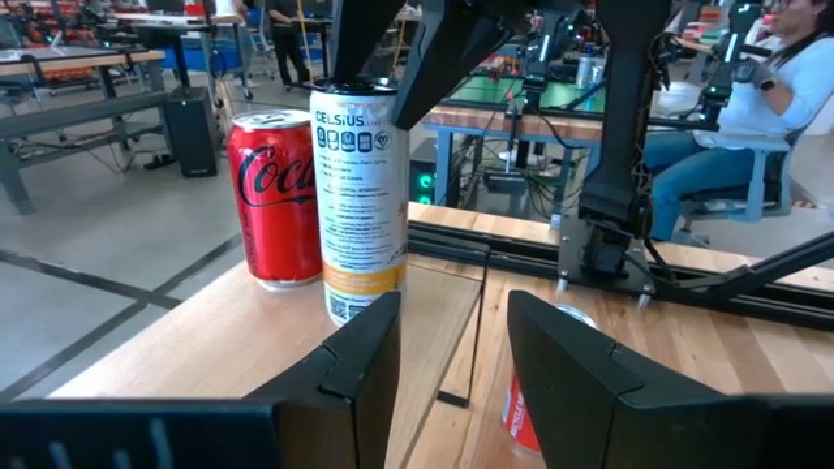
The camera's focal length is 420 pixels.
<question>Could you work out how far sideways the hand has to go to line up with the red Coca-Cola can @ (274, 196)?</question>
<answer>left 11.1 cm</answer>
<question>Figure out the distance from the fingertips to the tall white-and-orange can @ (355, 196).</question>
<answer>13.7 cm</answer>
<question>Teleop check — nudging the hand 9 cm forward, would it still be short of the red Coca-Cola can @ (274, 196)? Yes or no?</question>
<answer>yes</answer>
